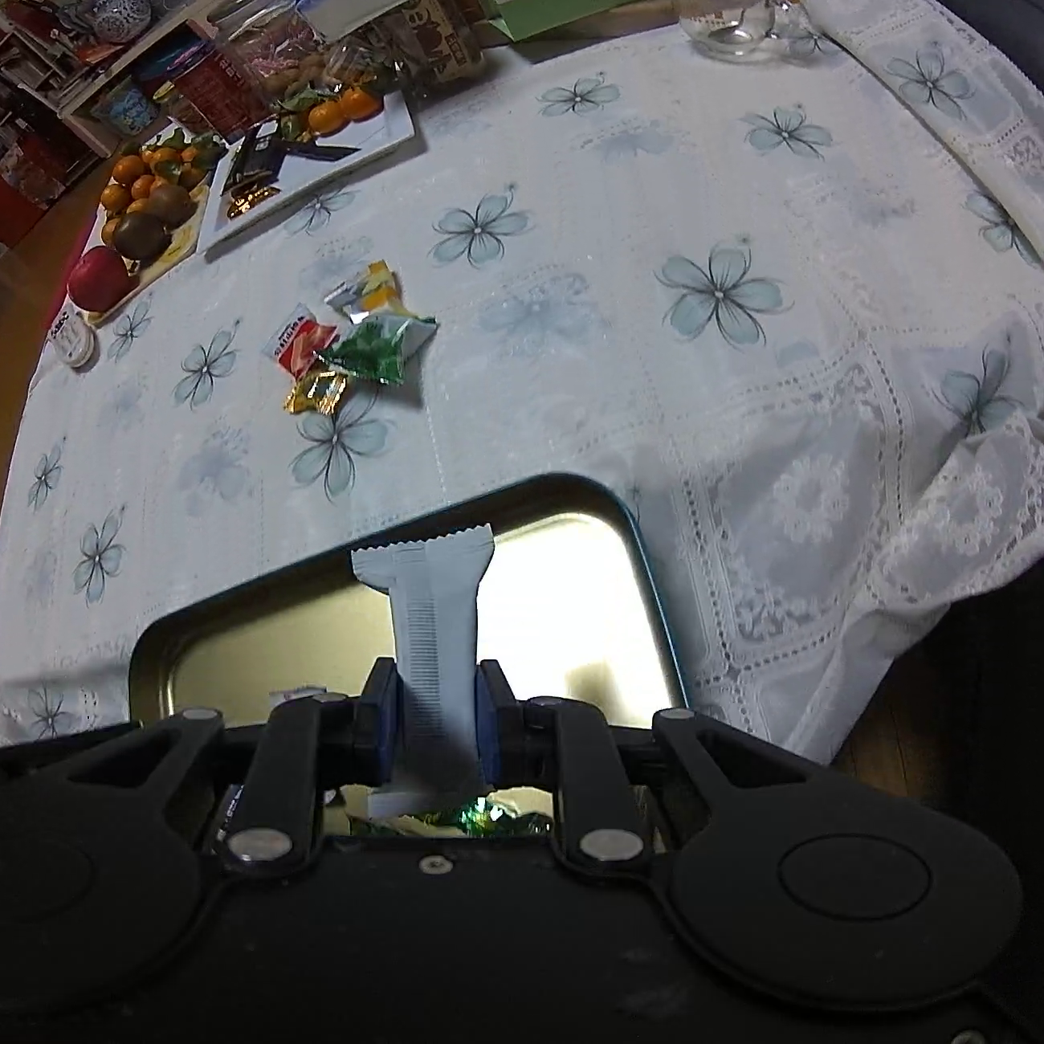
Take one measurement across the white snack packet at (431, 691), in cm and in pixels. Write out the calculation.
Real span ≈ 6.4 cm
Endpoints: (422, 540), (439, 808)
Span in the image = √((439 − 422)² + (808 − 540)²) = 269 px
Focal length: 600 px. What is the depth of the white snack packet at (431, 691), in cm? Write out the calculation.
Depth = focal length × real span / span in the image = 600 × 6.4 / 269 = 14.3 cm
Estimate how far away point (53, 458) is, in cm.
54.2
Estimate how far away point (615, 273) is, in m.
0.329
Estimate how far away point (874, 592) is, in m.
0.220
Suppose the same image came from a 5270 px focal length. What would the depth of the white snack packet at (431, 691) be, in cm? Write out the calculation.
Depth = focal length × real span / span in the image = 5270 × 6.4 / 269 = 125.4 cm
